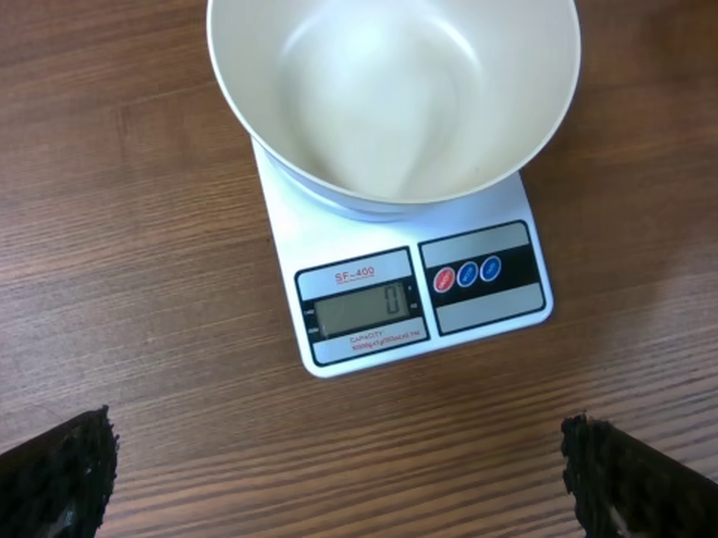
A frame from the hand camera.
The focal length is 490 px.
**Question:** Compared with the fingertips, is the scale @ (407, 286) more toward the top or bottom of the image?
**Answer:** The scale @ (407, 286) is nearer the top of the image than the fingertips.

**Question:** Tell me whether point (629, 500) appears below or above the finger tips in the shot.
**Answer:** Point (629, 500) appears below the finger tips in the shot.

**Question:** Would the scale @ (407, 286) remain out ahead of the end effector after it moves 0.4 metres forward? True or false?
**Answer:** false

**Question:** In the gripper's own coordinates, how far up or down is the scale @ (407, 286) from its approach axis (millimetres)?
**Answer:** The up/down move of the end effector in its own frame that lines it up with the scale @ (407, 286) is 59 millimetres down.

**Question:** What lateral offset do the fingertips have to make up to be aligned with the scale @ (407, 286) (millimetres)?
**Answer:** With respect to the gripper tips, the lateral displacement of the scale @ (407, 286) is 33 millimetres right.

